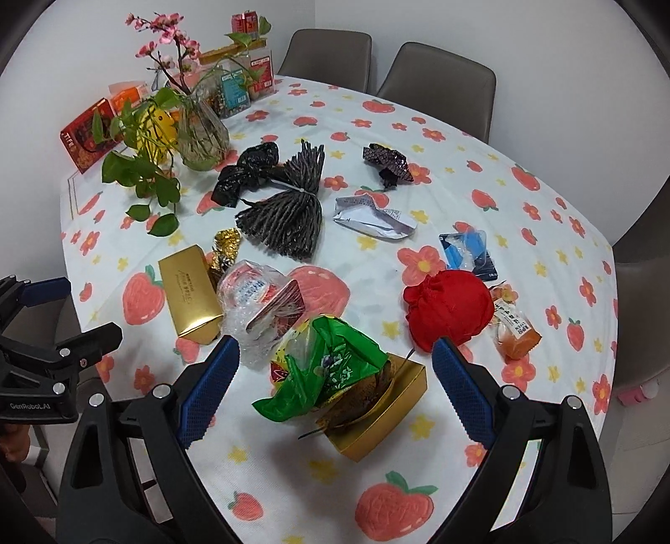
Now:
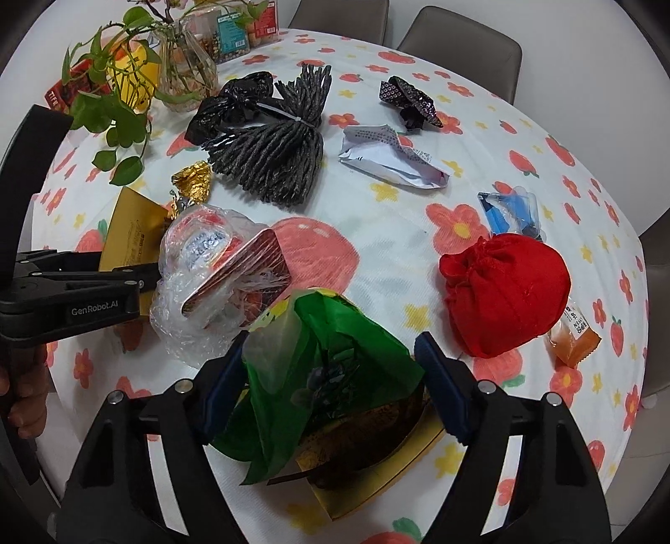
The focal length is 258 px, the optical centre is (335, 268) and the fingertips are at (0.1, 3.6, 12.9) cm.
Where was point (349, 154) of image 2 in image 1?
[340, 216]
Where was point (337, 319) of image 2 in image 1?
[335, 329]
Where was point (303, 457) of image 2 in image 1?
[320, 419]
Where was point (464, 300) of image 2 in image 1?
[415, 316]
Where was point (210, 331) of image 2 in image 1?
[258, 342]
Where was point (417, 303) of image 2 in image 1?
[390, 319]
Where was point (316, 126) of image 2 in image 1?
[315, 193]
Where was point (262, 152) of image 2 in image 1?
[280, 220]
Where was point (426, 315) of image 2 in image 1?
[397, 327]
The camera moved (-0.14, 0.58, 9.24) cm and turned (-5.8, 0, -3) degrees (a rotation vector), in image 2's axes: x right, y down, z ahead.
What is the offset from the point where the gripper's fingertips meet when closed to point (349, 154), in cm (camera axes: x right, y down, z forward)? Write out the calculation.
Match in image 1: (340, 216)
Lens distortion: too large to triangulate
Depth ≈ 21.6 cm
Right of the camera ≈ 1.3 cm
Down from the camera ≈ -10.3 cm
From the fingertips = (right, down, depth) - fingertips = (1.3, -10.3, 21.6) - (0.1, 3.6, 12.9) = (1.2, -13.9, 8.7) cm
Between the fingers? no
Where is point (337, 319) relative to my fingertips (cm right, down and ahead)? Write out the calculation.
Match in image 1: (335, 329)
Lens distortion: small
Corrected for the turn = (335, 329) rotated by (5.8, 0, 3) degrees = (333, 302)
Parallax in y = 302 - 319 = -17 px
Pixels from centre = 302 - 268 = 34 px
Depth = (focal length · move down - pixels from centre · move ahead) / parallax = (258 · 0.58 - 34 · 9.24) / (-17) = (149.64 - 314.16) / (-17) = -164.52 / (-17) = 9.7 cm
Right of the camera = (x - centre x) · depth / focal length = (337 - 335) · 9.7 / 258 = 0.1 cm
Down from the camera = (y - centre y) · depth / focal length = (319 - 268) · 9.7 / 258 = 1.9 cm
From the fingertips = (right, down, depth) - fingertips = (0.1, 1.9, 9.7) - (0.1, 3.6, 12.9) = (0.0, -1.7, -3.2) cm
Between the fingers? no
